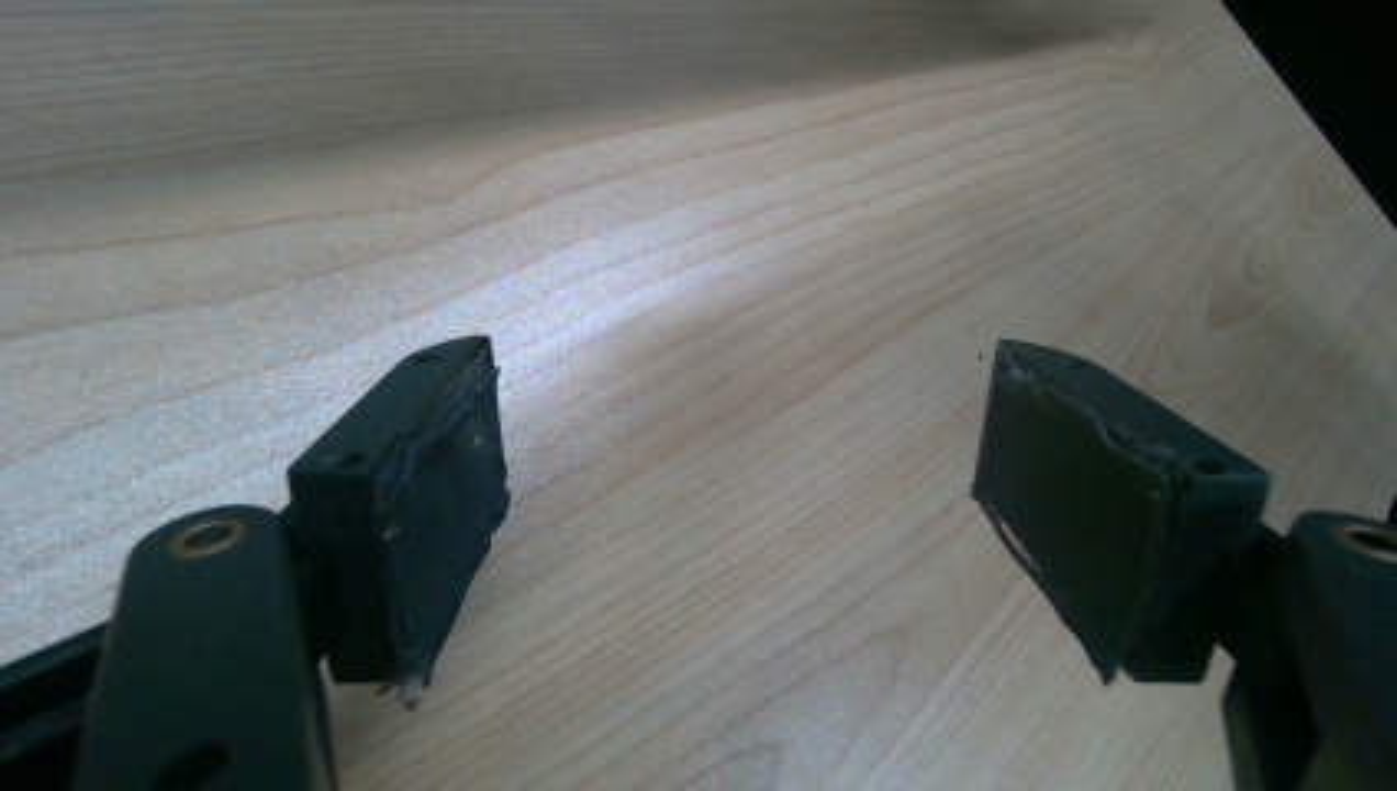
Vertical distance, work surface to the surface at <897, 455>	0 cm
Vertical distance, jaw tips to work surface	3 cm
